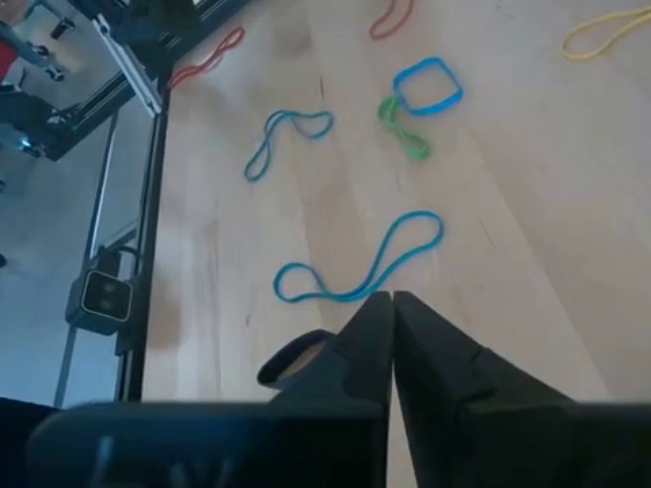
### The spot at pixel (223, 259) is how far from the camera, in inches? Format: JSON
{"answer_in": 16}

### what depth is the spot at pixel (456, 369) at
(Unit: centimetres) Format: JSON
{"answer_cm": 7}

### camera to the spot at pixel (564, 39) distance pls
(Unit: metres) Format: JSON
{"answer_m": 0.29}

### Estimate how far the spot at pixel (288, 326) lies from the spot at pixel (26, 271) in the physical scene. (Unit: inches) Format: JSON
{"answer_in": 125}

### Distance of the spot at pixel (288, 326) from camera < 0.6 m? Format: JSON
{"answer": true}

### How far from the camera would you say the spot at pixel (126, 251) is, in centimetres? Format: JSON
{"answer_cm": 48}

